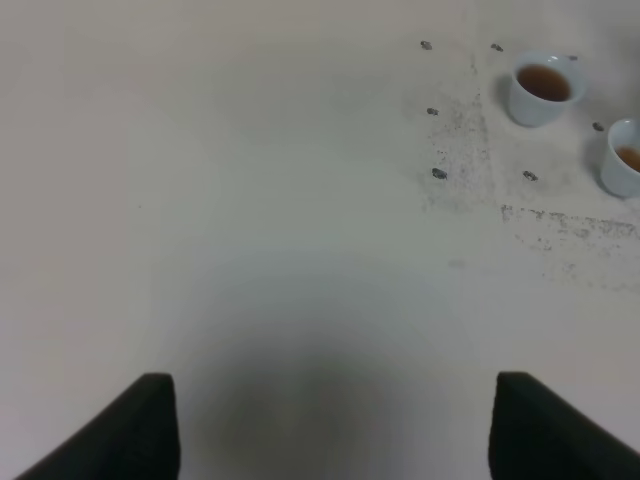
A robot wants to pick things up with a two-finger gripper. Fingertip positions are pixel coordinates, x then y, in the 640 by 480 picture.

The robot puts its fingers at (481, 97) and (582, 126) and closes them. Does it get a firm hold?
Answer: Yes

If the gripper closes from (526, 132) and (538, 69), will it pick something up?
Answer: Yes

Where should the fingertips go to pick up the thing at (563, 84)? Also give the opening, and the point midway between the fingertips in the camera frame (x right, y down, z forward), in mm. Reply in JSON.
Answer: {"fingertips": [[492, 79], [579, 121]], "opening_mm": 85, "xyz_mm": [198, -108, 454]}

